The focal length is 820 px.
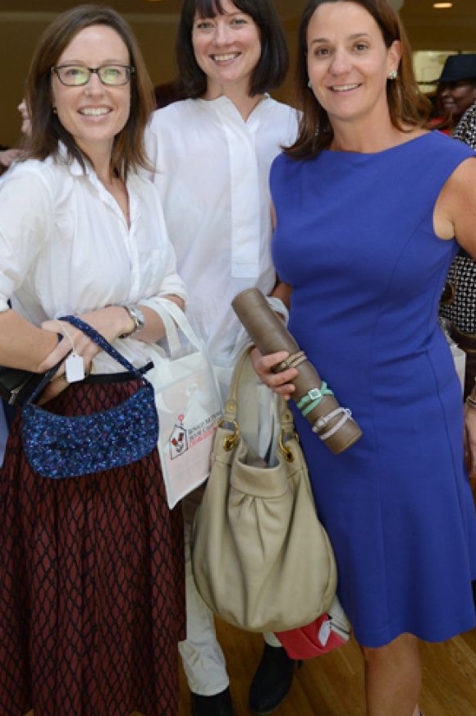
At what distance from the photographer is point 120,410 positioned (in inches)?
56.4

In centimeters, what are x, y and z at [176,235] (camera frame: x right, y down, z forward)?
(-14, -28, 187)

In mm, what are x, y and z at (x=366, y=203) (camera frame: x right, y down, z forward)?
(234, -282, 1483)

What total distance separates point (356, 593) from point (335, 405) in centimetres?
42

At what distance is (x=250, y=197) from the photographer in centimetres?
181

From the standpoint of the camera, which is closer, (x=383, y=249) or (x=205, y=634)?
(x=383, y=249)

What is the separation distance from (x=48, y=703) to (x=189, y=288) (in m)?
0.90

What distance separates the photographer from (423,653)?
2.45 metres

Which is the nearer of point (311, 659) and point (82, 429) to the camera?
point (82, 429)

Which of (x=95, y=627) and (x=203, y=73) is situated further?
(x=203, y=73)

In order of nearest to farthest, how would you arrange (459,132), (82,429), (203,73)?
(82,429)
(203,73)
(459,132)

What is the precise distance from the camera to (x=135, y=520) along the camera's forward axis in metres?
1.53

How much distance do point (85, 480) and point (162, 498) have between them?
0.17m

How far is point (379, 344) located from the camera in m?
1.51

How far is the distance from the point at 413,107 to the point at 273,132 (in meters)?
0.39

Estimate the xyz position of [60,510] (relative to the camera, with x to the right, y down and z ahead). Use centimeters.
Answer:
(-32, 27, 148)

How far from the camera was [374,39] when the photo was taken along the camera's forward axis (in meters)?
1.50

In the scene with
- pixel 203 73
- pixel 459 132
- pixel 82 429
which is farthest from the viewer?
pixel 459 132

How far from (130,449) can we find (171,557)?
0.30 metres

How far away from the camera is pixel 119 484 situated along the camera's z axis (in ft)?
4.94

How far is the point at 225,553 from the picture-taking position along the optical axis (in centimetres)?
161

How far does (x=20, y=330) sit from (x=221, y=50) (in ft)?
2.72

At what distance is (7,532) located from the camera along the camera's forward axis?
4.99 ft
